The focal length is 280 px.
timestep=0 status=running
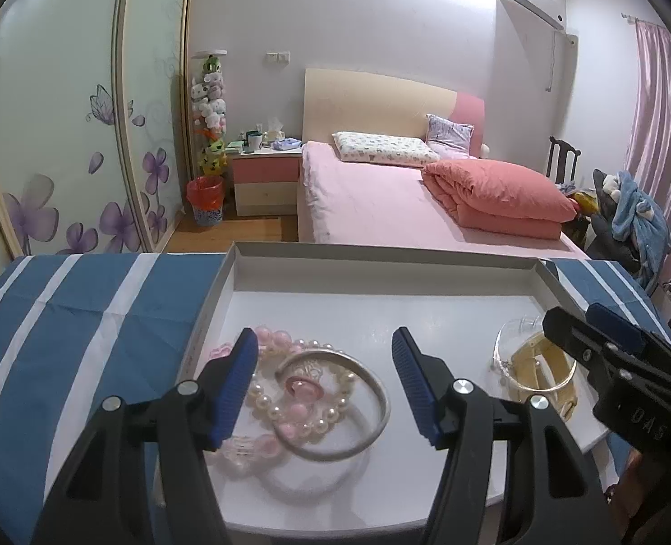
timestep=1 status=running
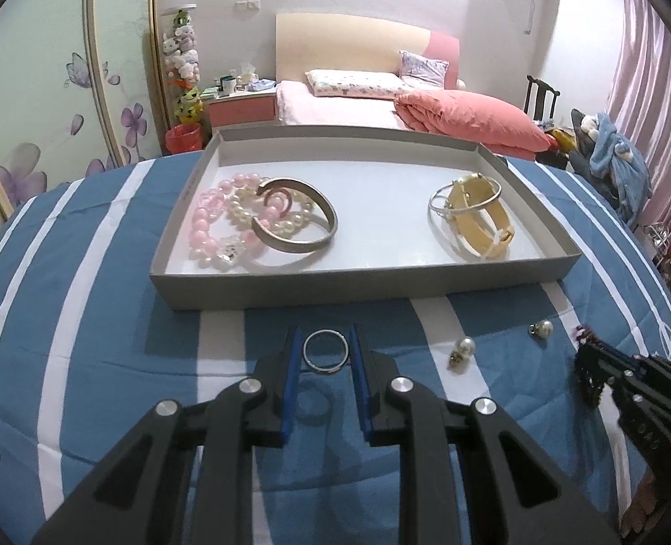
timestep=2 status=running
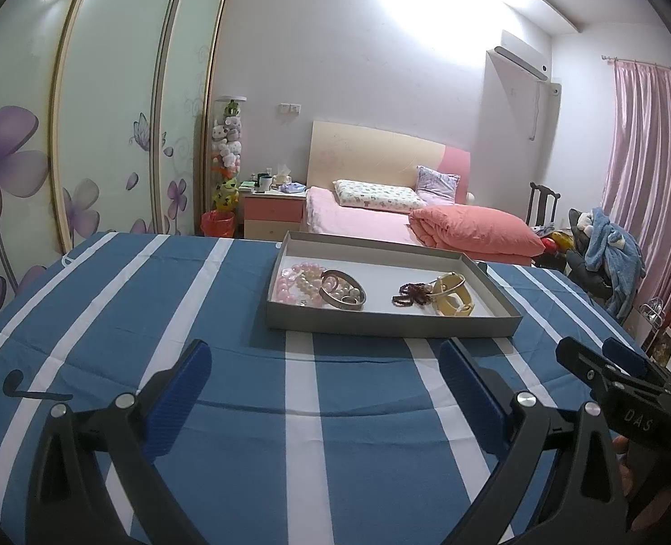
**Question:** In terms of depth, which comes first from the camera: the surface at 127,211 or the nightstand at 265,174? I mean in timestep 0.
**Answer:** The surface at 127,211.

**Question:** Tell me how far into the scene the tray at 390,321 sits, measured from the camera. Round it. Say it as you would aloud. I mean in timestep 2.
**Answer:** Twenty-nine centimetres.

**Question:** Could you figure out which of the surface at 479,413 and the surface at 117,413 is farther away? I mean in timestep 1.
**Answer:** The surface at 117,413.

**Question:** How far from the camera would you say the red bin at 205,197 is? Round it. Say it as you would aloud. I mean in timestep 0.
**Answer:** One hundred fifty-eight centimetres.

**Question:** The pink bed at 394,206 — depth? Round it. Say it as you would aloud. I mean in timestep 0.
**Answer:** One hundred fourteen centimetres.

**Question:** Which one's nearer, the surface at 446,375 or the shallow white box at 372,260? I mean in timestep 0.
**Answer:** The surface at 446,375.

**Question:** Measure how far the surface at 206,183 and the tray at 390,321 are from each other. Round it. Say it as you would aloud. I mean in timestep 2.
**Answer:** Two hundred twenty-one centimetres.

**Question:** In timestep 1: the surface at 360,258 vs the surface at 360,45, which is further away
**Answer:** The surface at 360,45.

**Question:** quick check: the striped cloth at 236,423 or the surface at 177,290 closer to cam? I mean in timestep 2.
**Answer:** The striped cloth at 236,423.

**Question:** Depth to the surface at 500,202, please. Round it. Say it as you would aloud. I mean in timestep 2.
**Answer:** Two hundred fifty-five centimetres.

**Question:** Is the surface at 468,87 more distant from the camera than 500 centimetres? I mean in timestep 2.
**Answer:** No.

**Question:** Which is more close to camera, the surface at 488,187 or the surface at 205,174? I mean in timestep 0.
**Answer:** The surface at 488,187.

